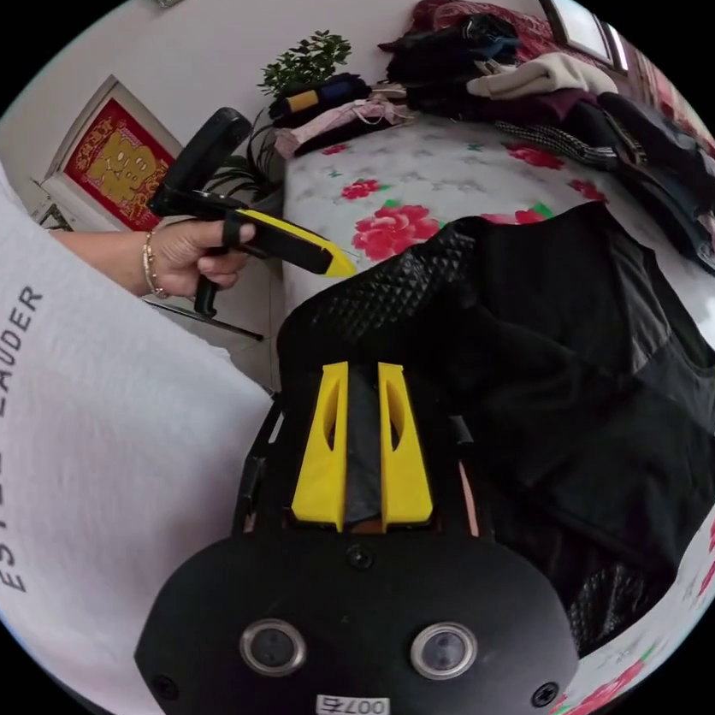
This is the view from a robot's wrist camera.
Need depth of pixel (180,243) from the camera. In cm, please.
17.0 cm.
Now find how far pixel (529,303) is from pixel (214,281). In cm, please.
30.5 cm.
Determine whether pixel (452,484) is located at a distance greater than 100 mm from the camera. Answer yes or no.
No.
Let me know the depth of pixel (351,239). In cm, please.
31.9 cm.
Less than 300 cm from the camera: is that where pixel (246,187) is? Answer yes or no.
Yes.
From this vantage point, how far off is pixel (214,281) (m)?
0.207 m.
